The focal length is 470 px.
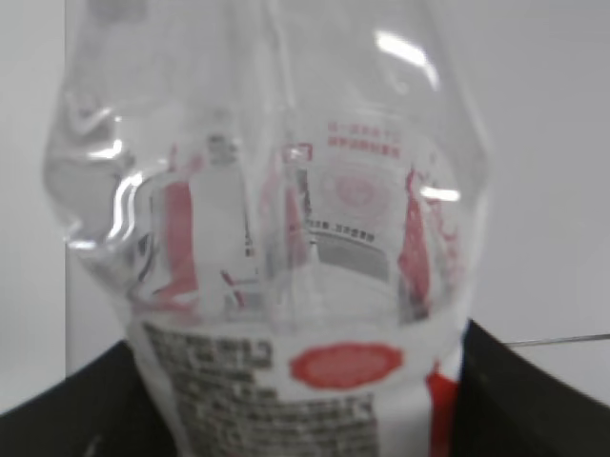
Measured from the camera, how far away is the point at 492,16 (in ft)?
1.048

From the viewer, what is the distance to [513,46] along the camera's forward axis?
319mm

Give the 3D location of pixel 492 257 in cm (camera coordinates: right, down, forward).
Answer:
(12.0, 3.0, 30.6)

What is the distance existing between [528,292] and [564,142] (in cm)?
10.3

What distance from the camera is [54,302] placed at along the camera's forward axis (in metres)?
0.298

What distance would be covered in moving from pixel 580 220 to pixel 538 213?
0.088 ft

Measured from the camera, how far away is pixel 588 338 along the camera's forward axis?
29.6 cm

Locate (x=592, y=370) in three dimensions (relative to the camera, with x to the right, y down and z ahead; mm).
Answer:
(178, 100, 294)

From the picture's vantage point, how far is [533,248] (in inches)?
12.09

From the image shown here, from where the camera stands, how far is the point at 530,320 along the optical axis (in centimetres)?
30.1

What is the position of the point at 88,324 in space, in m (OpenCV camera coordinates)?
(-0.138, 0.071, 0.297)

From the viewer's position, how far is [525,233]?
308 mm

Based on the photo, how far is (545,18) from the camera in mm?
321

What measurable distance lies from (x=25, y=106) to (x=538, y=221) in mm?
343

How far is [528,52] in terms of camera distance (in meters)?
0.319

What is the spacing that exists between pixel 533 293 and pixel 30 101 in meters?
0.347

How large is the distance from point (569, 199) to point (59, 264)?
0.331 m
